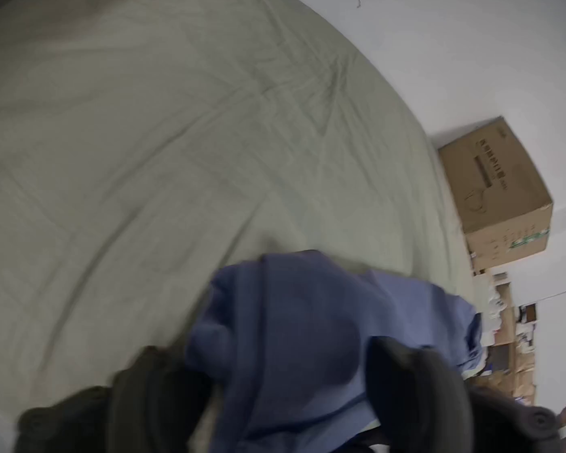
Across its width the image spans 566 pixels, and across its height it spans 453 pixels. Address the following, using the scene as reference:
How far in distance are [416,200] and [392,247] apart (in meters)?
0.181

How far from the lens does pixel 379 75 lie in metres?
0.647

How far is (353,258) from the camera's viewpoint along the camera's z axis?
7.80 inches

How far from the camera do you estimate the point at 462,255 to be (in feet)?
2.114

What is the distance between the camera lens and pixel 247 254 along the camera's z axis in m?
0.130

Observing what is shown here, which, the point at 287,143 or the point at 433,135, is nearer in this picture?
the point at 287,143

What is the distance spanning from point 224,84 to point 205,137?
6.7cm

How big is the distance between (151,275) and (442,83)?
1.326 m

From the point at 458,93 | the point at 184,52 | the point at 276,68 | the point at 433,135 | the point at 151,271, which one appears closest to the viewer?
the point at 151,271

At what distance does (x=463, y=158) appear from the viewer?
0.977 meters

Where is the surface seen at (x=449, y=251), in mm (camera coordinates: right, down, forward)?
(418, 57, 478)

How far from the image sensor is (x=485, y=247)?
34.34 inches

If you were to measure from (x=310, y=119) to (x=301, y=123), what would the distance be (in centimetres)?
2.0

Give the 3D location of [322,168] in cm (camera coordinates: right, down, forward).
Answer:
(3.6, -5.5, 20.9)

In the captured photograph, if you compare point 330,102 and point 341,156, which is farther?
point 330,102

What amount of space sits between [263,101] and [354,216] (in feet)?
0.455

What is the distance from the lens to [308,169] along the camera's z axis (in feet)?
0.639

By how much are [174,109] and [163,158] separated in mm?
42

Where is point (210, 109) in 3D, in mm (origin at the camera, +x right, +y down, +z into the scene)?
(-52, -85, 148)

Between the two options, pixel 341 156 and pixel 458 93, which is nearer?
pixel 341 156

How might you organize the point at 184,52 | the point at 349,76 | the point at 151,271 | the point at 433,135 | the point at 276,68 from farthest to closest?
the point at 433,135, the point at 349,76, the point at 276,68, the point at 184,52, the point at 151,271

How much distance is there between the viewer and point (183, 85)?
0.459 feet

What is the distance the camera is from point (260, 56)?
0.706 feet
